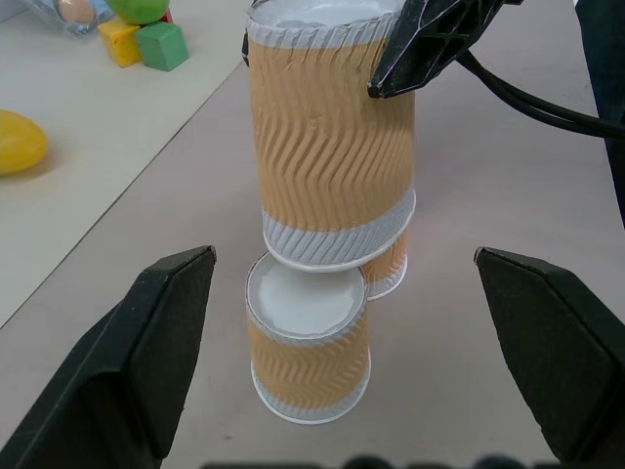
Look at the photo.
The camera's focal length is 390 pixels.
The spot at (x=211, y=97) has a depth from the camera of 42.8 cm.
Between the spot at (x=110, y=183) and the spot at (x=573, y=309), the one closer to the camera is the spot at (x=573, y=309).
Between the spot at (x=555, y=416) and the spot at (x=264, y=277), the one lying at greater depth is the spot at (x=264, y=277).
The scene depth at the spot at (x=507, y=283) is 8.7 cm.
The direct distance between the spot at (x=110, y=183) and the spot at (x=211, y=97) works out to 15.2 cm.
Along the camera's viewing axis, the spot at (x=165, y=409) is 6.9 cm out.
